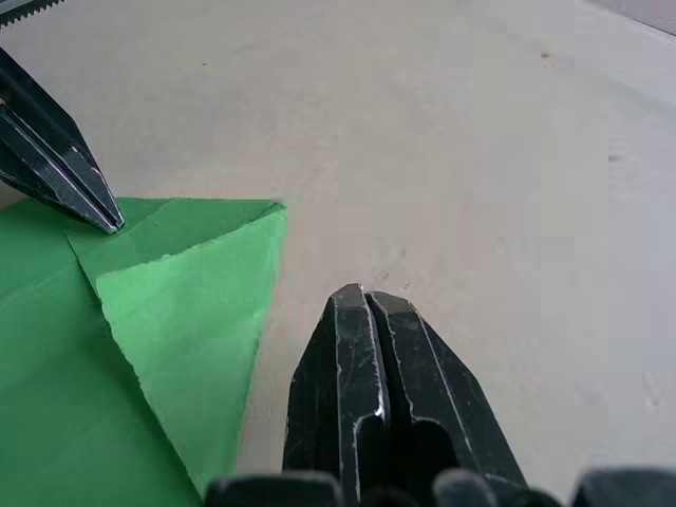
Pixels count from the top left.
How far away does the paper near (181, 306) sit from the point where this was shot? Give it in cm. approximately 12.1 cm
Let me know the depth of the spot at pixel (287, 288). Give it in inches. approximately 5.0 in
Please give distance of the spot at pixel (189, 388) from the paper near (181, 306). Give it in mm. approximately 25 mm
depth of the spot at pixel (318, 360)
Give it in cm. approximately 6.7 cm
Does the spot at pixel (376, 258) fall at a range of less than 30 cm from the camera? yes
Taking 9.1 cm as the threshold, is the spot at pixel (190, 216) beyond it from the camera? yes
